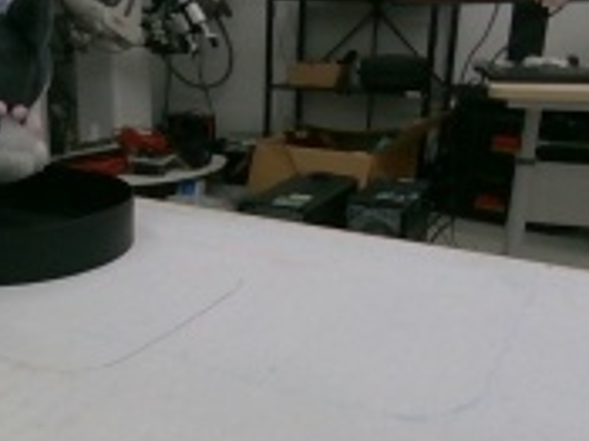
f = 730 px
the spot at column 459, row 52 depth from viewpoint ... 323 centimeters
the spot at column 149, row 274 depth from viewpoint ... 39 centimeters
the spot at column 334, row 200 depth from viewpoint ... 180 centimeters
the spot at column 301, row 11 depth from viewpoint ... 348 centimeters
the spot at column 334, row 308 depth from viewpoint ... 36 centimeters
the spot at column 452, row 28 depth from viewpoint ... 317 centimeters
